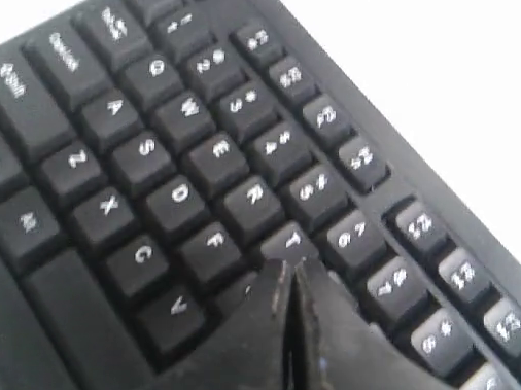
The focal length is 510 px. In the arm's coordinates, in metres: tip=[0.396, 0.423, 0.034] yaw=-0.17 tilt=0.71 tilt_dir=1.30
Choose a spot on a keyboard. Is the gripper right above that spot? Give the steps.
Keyboard: at (161, 142)
Spot straight below the gripper: (280, 331)
Offset right in the picture ≈ -0.040 m
Offset up in the picture ≈ 0.059 m
Picture right, in the arm's axes = (cos(yaw), sin(yaw)) = (cos(-0.17), sin(-0.17)) = (0.986, -0.169)
Picture up, in the arm's axes = (-sin(yaw), cos(yaw)) = (0.169, 0.986)
Move = offset right × picture right + offset up × picture up = -0.040 × (0.986, -0.169) + 0.059 × (0.169, 0.986) = (-0.029, 0.065) m
Goal = tip + move = (0.396, 0.423) + (-0.029, 0.065) = (0.367, 0.488) m
Length of the move = √((-0.029)² + 0.065²) = 0.071 m
Lined up (within 0.02 m)? 0.071 ≥ 0.02, so no
